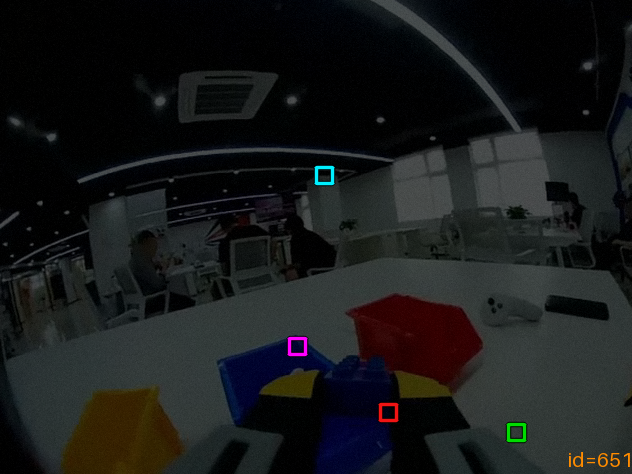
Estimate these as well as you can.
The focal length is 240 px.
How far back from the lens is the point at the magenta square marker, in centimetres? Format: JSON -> {"answer_cm": 27}
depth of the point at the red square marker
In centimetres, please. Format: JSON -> {"answer_cm": 8}
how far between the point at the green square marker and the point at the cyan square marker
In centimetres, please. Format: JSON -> {"answer_cm": 620}
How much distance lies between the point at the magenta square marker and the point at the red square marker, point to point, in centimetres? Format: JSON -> {"answer_cm": 20}
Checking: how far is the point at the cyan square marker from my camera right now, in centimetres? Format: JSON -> {"answer_cm": 604}
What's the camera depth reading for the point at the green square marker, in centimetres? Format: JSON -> {"answer_cm": 10}
